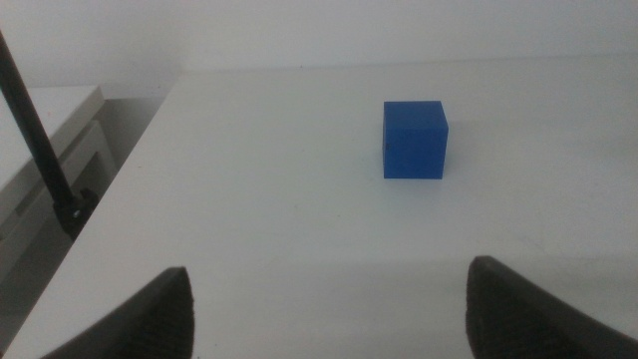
To line the gripper up with the dark rod, it should move 25.7 centimetres to the left and 0.8 centimetres up.
To bring the tool in line with the blue cube, nudge it right.
Along the gripper's pointing direction, the dark rod lies ahead of the fingertips by 27.9 centimetres.
